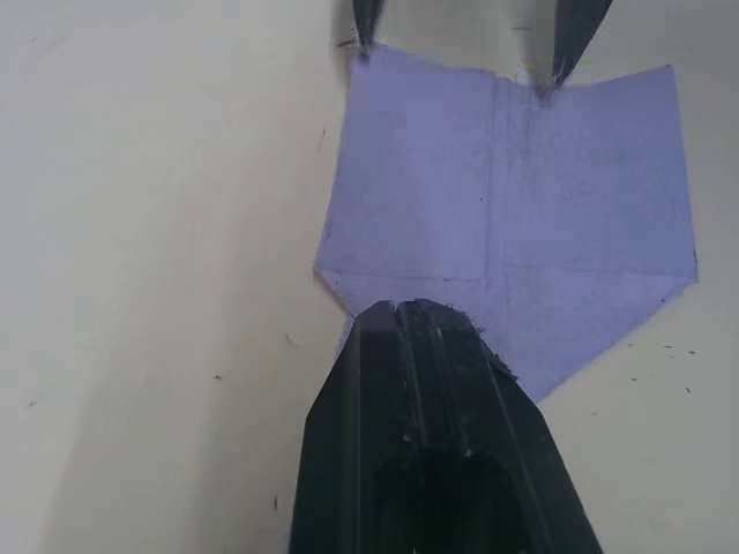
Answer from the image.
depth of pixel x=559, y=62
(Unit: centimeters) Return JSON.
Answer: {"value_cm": 12.8}
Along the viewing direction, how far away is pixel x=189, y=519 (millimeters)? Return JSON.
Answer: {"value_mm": 91}
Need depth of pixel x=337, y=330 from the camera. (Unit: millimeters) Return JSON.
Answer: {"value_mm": 103}
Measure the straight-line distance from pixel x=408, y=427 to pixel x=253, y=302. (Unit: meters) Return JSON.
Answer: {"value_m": 0.061}
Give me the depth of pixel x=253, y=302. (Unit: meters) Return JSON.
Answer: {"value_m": 0.108}
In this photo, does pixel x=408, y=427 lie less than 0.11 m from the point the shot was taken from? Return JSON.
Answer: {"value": true}
